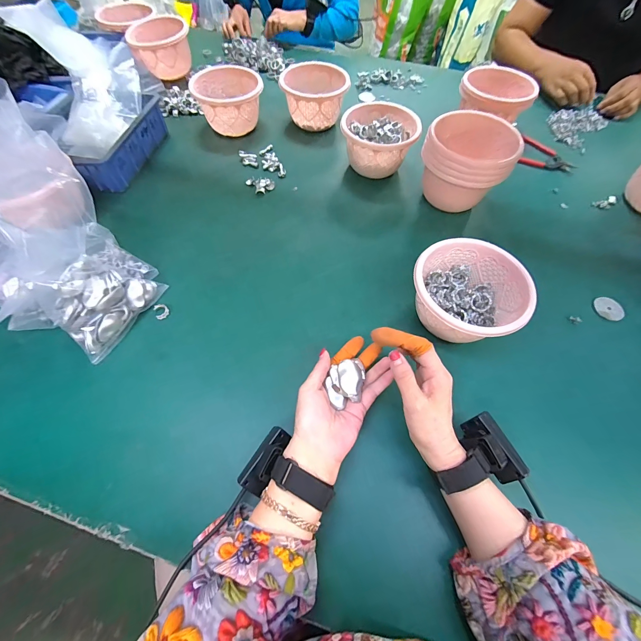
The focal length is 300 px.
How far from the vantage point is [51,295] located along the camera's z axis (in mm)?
383

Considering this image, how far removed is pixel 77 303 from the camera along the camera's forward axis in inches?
15.03

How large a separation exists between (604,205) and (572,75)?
1.211 ft

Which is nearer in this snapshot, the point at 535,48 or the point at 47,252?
the point at 47,252

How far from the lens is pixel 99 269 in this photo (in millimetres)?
436

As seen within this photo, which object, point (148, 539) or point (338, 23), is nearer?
point (148, 539)

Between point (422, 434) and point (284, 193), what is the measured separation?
0.49 m

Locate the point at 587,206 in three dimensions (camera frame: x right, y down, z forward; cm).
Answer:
(54.0, -23.1, 59.8)

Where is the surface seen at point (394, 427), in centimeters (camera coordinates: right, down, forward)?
(9.2, 13.3, 36.7)

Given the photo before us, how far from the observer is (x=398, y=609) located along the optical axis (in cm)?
29.0

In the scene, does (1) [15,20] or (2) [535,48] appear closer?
(1) [15,20]

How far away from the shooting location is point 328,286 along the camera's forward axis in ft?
1.56

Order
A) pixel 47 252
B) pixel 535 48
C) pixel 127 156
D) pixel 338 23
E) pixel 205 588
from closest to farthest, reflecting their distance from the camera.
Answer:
pixel 205 588, pixel 47 252, pixel 127 156, pixel 535 48, pixel 338 23

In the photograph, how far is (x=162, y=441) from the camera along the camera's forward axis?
36.2cm

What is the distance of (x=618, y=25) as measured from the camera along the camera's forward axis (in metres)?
0.74

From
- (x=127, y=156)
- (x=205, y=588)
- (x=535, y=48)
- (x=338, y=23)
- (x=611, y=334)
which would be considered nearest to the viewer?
(x=205, y=588)

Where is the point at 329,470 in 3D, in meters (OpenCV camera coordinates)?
(0.009, 0.151, 0.299)

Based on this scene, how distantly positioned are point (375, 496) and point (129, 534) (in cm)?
26.9

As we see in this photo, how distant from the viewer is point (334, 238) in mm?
515

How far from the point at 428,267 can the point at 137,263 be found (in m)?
0.46

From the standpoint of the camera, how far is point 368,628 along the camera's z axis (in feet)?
0.93

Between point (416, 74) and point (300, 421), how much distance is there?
0.98 metres

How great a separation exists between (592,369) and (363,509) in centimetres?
41.8
